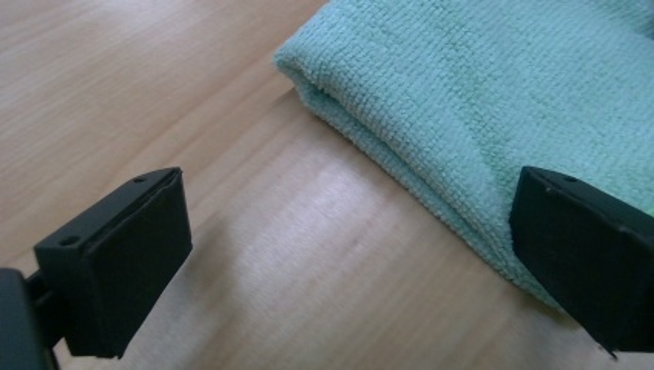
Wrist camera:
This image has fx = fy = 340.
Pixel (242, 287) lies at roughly 9.8 centimeters from the camera.
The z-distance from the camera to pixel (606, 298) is 6.2 centimeters.
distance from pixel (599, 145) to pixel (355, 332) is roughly 8.9 centimeters
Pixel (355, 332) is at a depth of 9.3 centimeters.
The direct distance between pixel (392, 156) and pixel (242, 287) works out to 6.1 centimeters.
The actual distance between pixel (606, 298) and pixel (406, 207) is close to 5.4 centimeters.
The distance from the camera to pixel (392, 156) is 10.7 centimeters.
